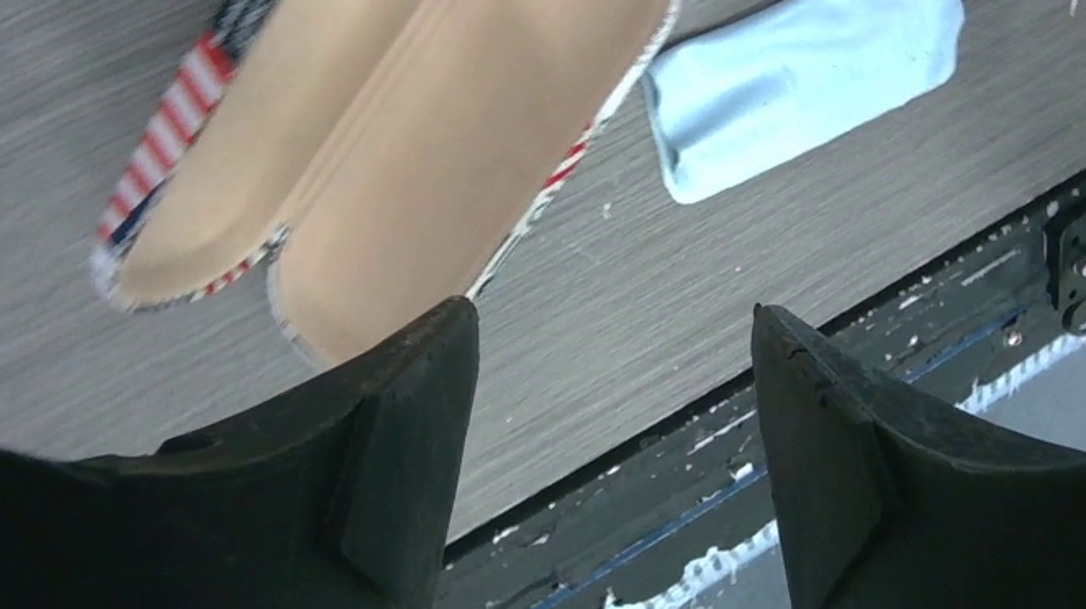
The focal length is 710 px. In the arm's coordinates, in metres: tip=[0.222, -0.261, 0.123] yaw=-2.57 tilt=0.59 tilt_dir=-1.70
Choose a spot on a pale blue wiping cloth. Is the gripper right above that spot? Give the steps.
Pale blue wiping cloth: at (760, 89)
Where the gripper would land: (531, 207)
Gap right in the picture ≈ 0.102 m
Gap up in the picture ≈ 0.014 m
Picture right, in the arm's axes = (cos(yaw), sin(yaw)) = (cos(-2.57), sin(-2.57)) = (-0.841, -0.541)
Picture up, in the arm's axes = (-sin(yaw), cos(yaw)) = (0.541, -0.841)
Move = gap right * picture right + gap up * picture up = 0.102 * (-0.841, -0.541) + 0.014 * (0.541, -0.841) = (-0.078, -0.067) m
Target = tip + move = (0.222, -0.261) + (-0.078, -0.067) = (0.144, -0.328) m
Distance to move = sqrt((-0.078)^2 + (-0.067)^2) = 0.103 m
Lined up (within 0.02 m)? 0.103 >= 0.02, so no
